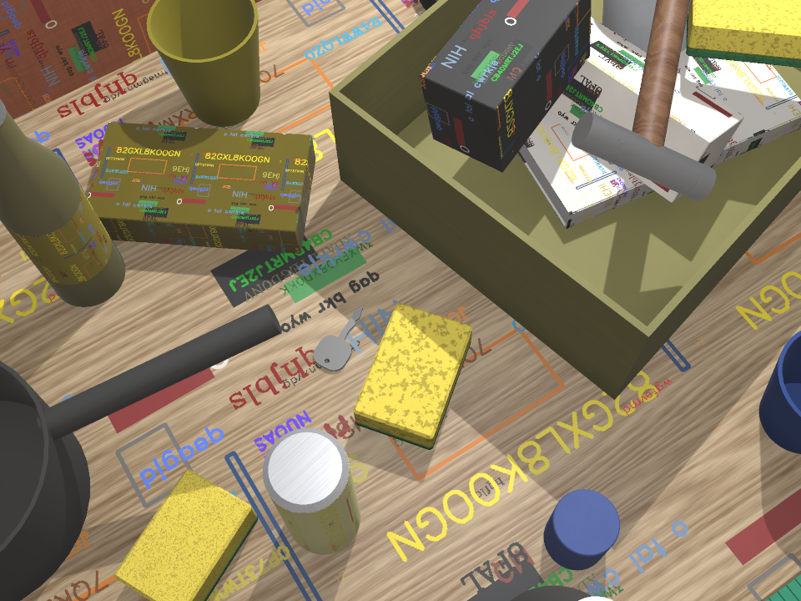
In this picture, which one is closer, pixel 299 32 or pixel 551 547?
pixel 551 547

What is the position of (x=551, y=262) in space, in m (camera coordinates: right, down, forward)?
(0.104, -0.026, 0.642)

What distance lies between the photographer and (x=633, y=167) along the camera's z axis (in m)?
0.681

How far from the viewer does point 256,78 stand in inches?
32.15

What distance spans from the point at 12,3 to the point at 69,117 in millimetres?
142

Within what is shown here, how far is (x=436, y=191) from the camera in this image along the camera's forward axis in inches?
27.36

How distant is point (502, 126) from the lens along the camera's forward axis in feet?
2.240

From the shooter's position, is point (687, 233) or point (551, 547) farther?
point (687, 233)

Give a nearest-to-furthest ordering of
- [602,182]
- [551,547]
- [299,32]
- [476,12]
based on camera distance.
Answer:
[551,547], [476,12], [602,182], [299,32]

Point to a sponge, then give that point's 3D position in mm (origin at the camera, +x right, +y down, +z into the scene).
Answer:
(188,542), at (-147, 167, 646)

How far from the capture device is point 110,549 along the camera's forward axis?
2.230 ft

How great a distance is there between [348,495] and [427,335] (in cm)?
17.0

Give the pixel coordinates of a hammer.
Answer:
[651, 116]

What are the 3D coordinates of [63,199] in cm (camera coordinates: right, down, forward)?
(-23.5, -7.1, 65.2)

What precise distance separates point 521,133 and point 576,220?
0.342 feet

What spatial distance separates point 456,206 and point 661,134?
0.520 feet

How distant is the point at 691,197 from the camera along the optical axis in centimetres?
70.4

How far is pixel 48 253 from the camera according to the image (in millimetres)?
686

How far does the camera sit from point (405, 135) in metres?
0.834
